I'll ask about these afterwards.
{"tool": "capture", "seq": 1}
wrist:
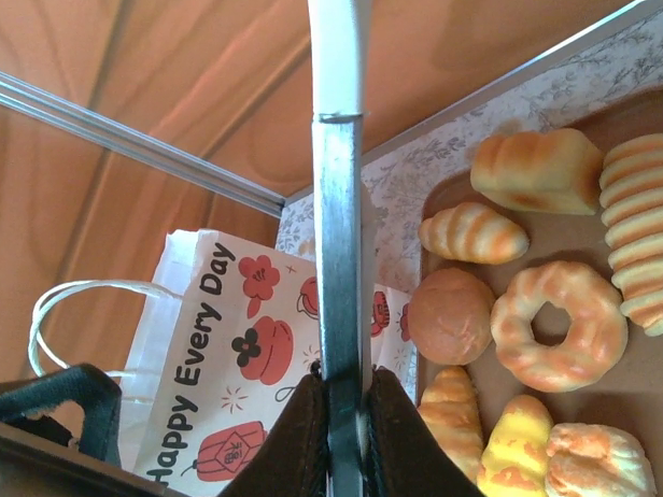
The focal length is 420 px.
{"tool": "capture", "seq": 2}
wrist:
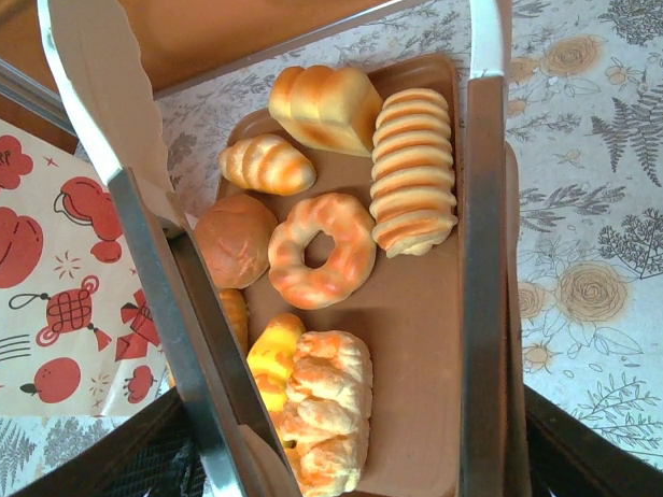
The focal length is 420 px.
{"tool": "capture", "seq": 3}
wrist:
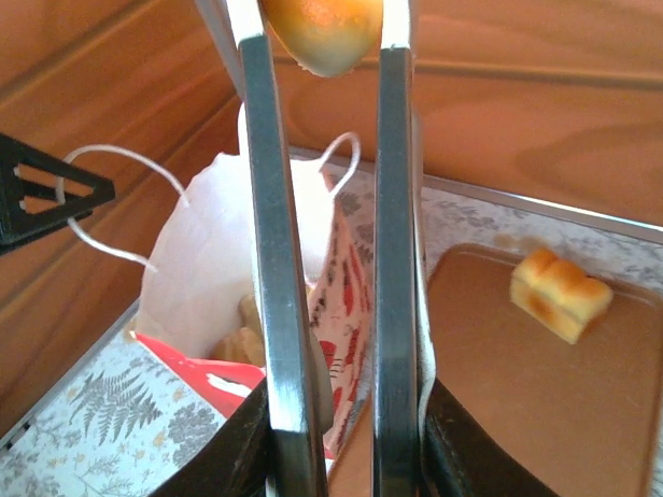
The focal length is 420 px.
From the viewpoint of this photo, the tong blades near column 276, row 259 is 0.08 metres away.
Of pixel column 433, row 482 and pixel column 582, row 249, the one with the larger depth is pixel column 582, row 249.
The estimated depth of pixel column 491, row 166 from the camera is 0.65 metres.
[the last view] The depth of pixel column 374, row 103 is 0.69 metres.
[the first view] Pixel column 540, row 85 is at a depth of 0.44 metres.
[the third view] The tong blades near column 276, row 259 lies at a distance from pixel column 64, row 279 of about 0.69 metres.
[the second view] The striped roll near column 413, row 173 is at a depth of 0.31 metres.
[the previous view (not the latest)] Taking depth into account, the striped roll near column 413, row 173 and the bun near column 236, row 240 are 0.17 metres apart.
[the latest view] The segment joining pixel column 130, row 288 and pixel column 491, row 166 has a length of 0.64 metres.
